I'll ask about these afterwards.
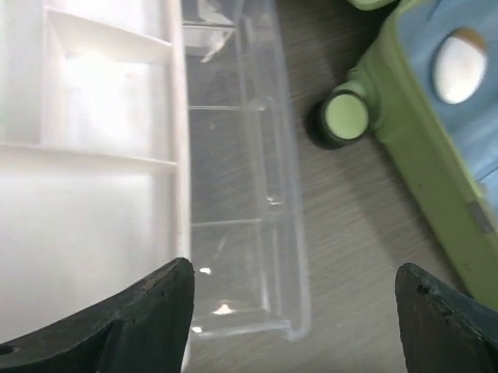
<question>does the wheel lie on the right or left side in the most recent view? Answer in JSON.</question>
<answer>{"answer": "right"}</answer>
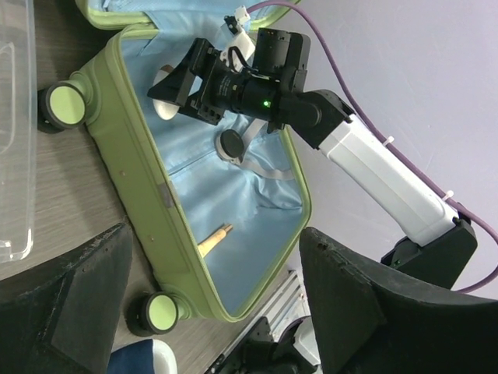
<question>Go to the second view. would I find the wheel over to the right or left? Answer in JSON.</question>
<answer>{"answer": "left"}</answer>
